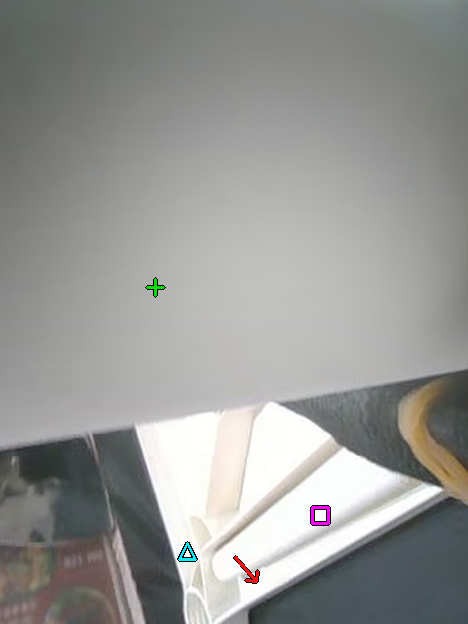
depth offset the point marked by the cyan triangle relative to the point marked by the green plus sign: 16.8 in
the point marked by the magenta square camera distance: 12.8 in
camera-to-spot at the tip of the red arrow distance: 15.8 in
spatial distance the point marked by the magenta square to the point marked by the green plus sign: 12.1 in
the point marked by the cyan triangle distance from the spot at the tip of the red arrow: 3.6 in
